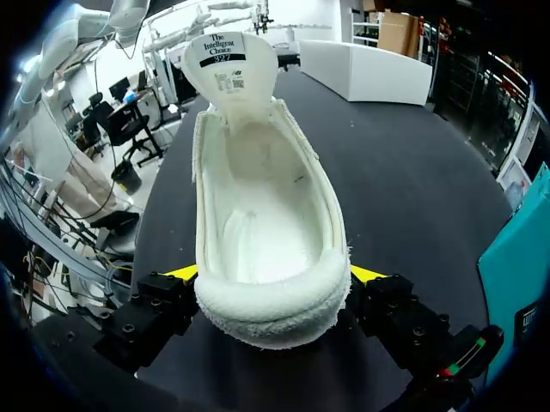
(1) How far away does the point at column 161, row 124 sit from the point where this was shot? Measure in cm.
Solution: 148 centimeters
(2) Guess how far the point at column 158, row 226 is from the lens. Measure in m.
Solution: 0.19 meters
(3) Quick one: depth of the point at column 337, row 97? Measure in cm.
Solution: 37 centimeters
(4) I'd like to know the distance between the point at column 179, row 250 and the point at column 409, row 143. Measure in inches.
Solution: 15 inches
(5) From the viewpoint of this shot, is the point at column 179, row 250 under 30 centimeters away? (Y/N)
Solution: Y
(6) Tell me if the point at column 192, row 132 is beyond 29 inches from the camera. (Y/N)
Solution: N
